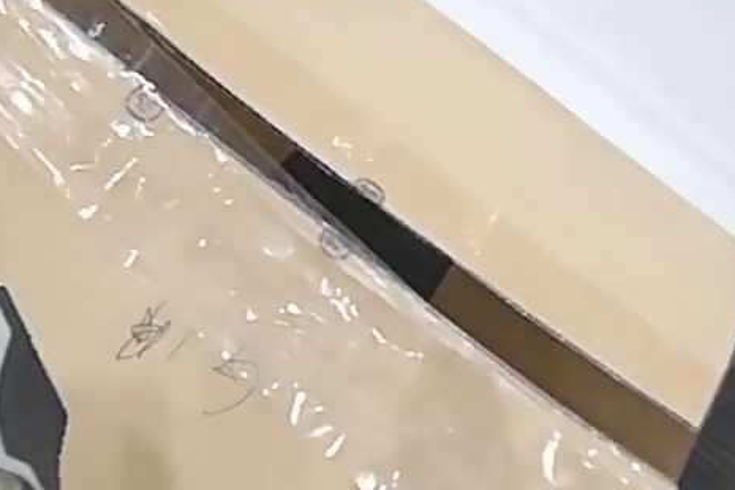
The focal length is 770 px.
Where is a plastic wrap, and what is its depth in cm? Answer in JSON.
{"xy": [277, 331], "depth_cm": 20.1}
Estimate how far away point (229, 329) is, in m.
0.198
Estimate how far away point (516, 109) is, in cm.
27.5
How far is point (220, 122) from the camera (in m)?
0.218
